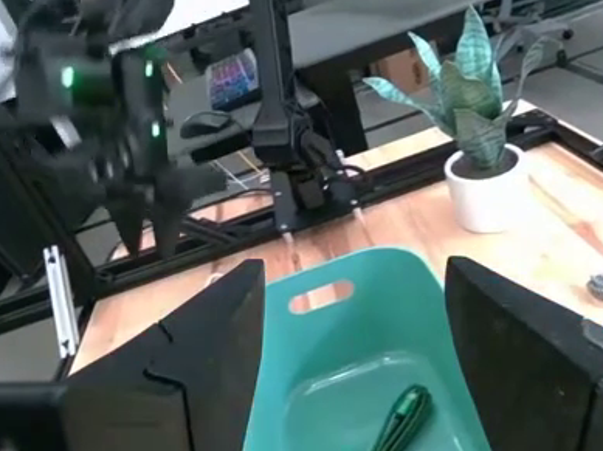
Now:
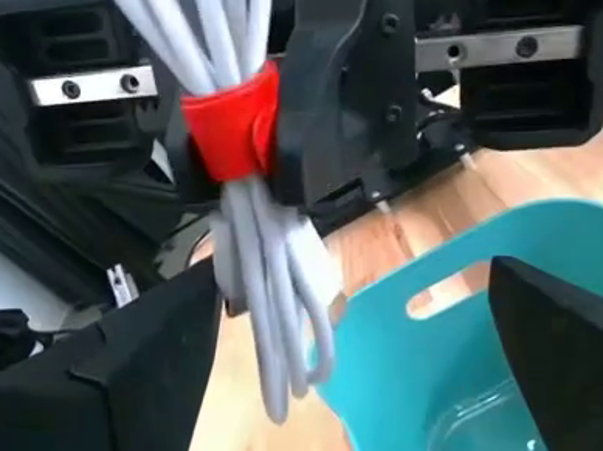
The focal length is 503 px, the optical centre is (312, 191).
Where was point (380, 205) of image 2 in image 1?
[285, 235]
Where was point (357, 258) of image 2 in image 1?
hidden
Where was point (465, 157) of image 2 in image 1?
[357, 210]
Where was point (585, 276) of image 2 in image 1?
[404, 299]
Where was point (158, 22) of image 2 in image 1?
moved
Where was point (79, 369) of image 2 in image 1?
on the gripper
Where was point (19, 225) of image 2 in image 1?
out of view
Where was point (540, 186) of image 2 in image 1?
[403, 241]
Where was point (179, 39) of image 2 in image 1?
moved
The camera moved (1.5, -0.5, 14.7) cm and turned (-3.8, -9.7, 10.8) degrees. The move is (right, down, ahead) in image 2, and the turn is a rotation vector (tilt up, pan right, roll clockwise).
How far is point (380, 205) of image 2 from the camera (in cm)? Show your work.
Same point in image 1: (285, 235)
Lens distortion: small
Corrected for the turn = (285, 235) rotated by (3.8, 9.7, -10.8) degrees = (376, 198)
Parallax in y = 198 - 205 = -7 px, too small to triangulate
Depth: about 58.6 cm
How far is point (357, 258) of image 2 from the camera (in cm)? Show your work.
Same point in image 1: hidden, so can't triangulate
Depth: about 54.1 cm
